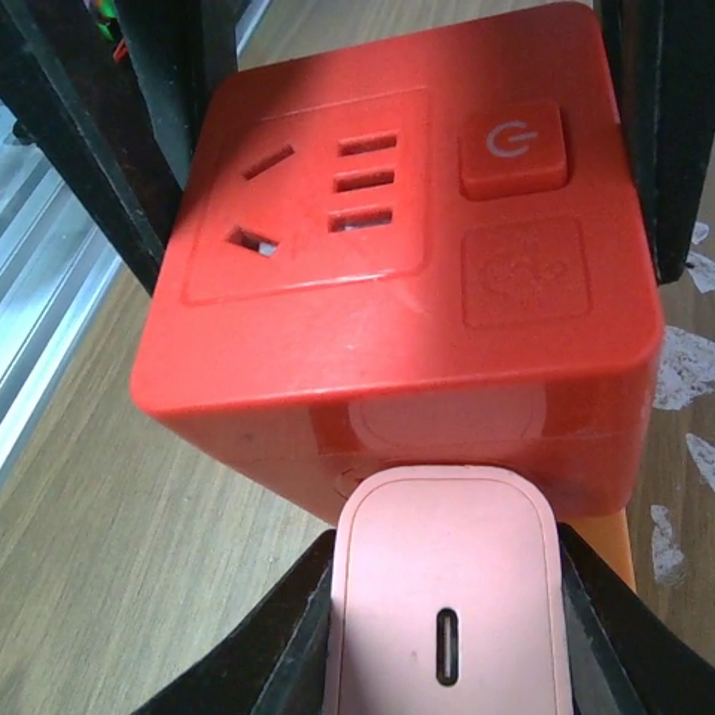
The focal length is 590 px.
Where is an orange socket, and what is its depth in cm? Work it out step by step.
Location: (405, 279)
Edges: (139, 352), (645, 245)
Span in the image = √((645 − 139)² + (352 − 245)²) = 517 px
Real span ≈ 5.8 cm
Depth = focal length × real span / span in the image = 590 × 5.8 / 517 = 6.6 cm
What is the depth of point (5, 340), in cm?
20.1
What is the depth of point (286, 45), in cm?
27.3
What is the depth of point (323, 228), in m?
0.07
